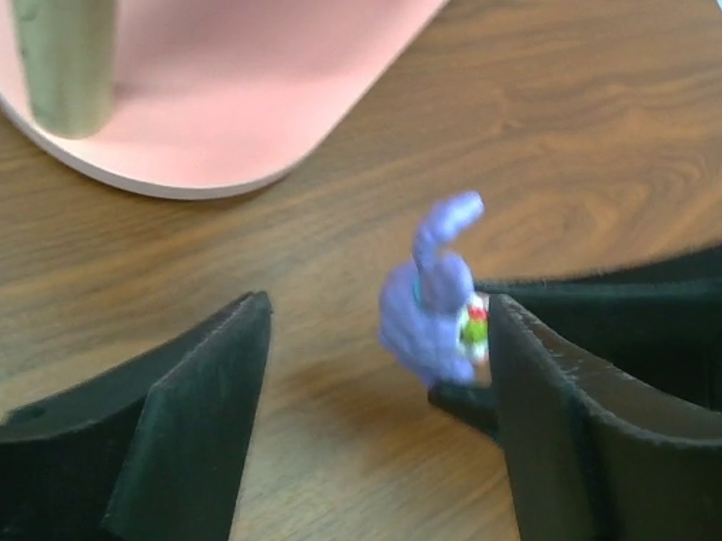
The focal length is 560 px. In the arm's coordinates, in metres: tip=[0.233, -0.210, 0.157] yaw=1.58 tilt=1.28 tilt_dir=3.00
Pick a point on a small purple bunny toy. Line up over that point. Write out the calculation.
Small purple bunny toy: at (432, 308)
Spot straight below the gripper: (255, 373)
Offset right in the picture ~ 0.025 m
Offset up in the picture ~ 0.007 m
Picture right, in the arm's axes = (cos(yaw), sin(yaw)) = (cos(1.58), sin(1.58)) = (-0.009, 1.000)
Picture up, in the arm's axes = (-sin(yaw), cos(yaw)) = (-1.000, -0.009)
Move = offset right * picture right + offset up * picture up = 0.025 * (-0.009, 1.000) + 0.007 * (-1.000, -0.009) = (-0.007, 0.025) m
Target = tip + move = (0.233, -0.210) + (-0.007, 0.025) = (0.226, -0.185) m
Distance to move = sqrt((-0.007)**2 + 0.025**2) = 0.026 m
Lined up before the move (within 0.02 m)? 0.026 >= 0.02, so no
